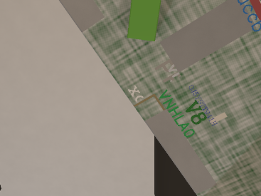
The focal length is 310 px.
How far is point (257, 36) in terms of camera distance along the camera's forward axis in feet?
1.037

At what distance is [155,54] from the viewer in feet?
1.085

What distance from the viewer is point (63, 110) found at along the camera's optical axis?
54.19 inches

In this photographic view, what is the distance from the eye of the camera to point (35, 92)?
1.351 metres

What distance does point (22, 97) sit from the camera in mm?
1364

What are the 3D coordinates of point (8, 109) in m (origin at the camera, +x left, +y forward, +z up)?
(0.557, 1.395, -0.055)

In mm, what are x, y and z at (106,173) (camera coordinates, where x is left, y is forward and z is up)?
(115, 1498, -367)

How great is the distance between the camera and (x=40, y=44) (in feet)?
4.132

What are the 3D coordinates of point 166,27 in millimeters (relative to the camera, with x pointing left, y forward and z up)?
(-38, 319, 73)

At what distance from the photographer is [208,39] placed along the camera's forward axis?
1.052ft

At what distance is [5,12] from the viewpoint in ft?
3.990

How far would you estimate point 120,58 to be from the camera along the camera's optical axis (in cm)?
33.5
